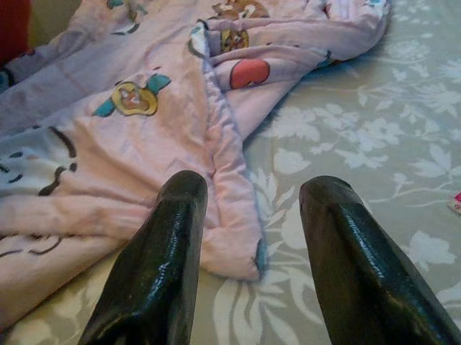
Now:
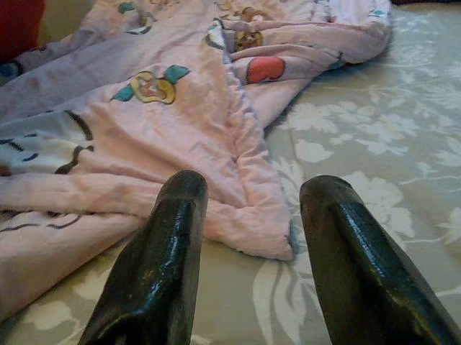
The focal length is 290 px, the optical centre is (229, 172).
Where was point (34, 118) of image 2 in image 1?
[19, 136]
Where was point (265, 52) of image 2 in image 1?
[250, 53]
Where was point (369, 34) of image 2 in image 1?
[359, 29]
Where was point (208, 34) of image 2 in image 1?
[191, 39]
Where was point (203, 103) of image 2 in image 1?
[182, 116]
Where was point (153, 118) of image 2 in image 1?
[133, 134]
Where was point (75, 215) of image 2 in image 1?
[57, 239]
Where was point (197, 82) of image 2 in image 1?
[177, 93]
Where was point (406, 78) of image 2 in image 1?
[398, 76]
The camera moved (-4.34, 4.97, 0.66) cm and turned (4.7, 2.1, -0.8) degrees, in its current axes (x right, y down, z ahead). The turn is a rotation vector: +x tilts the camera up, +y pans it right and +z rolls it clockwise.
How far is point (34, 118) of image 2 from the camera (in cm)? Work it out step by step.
Match in image 1: (19, 136)
Lens distortion: small
Without the rotation = (19, 136) rotated by (-4.7, -2.1, 0.8) degrees = (4, 156)
Parallax in y = 156 - 118 = 38 px
Pixels from centre = 156 - 172 = -16 px
Depth = (focal length · move down - pixels from centre · move ahead) / parallax = (290 · 4.97 - (-16) · 0.66) / 38 = (1441.3 - (-10.56)) / 38 = 1451.86 / 38 = 38.2 cm
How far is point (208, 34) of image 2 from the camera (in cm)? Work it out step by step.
Match in image 1: (191, 39)
Lens distortion: small
Without the rotation = (191, 39) rotated by (-4.7, -2.1, 0.8) degrees = (183, 66)
Parallax in y = 66 - 34 = 32 px
Pixels from centre = 66 - 172 = -106 px
Depth = (focal length · move down - pixels from centre · move ahead) / parallax = (290 · 4.97 - (-106) · 0.66) / 32 = (1441.3 - (-69.96)) / 32 = 1511.26 / 32 = 47.2 cm
